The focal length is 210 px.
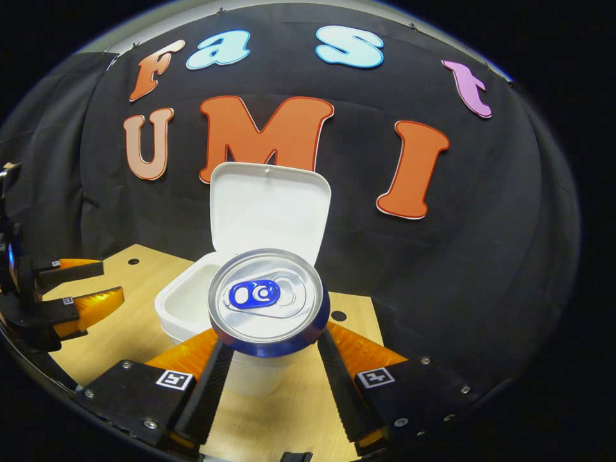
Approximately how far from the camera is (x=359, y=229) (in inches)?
21.47

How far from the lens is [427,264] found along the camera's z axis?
55.8 cm

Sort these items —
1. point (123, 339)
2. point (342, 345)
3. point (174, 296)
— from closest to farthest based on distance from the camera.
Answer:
point (342, 345)
point (174, 296)
point (123, 339)

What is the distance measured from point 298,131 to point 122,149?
2.316 ft

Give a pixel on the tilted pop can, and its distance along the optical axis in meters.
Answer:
(267, 301), 0.095 meters

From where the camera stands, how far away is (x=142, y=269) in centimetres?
55.7

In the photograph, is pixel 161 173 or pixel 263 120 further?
pixel 161 173

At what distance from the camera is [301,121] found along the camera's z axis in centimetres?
41.4

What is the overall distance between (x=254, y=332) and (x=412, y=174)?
51.0 centimetres

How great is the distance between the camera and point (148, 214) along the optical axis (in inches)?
24.58

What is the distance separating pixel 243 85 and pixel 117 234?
0.859m

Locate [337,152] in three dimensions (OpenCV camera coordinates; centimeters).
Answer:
(7.6, -20.8, 44.9)

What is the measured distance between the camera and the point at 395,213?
1.658ft

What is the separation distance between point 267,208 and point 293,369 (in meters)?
0.394

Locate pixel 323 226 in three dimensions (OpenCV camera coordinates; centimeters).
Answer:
(2.2, -0.7, 29.5)

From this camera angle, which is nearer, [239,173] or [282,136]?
[239,173]

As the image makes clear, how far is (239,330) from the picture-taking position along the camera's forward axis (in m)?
0.087

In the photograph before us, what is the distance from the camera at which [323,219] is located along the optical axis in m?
0.291
